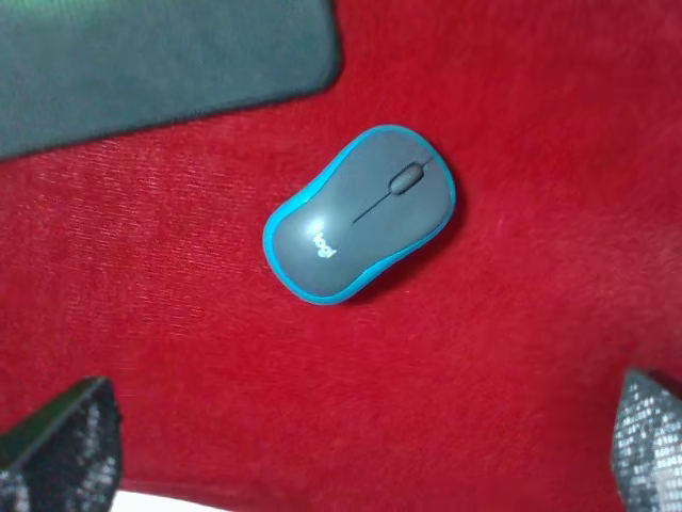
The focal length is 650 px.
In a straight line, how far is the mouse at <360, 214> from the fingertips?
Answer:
about 7.1 inches
